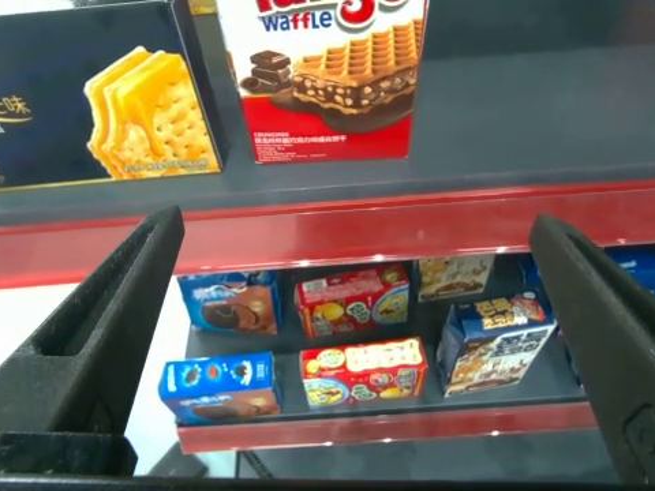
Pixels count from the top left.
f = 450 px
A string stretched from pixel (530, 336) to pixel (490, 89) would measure 27.3 centimeters.
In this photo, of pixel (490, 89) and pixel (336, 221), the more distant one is pixel (490, 89).
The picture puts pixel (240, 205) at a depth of 25.6 centimeters.
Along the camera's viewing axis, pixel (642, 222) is 26.0 centimeters out.
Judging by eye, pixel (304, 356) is 50.7 centimeters from the camera.
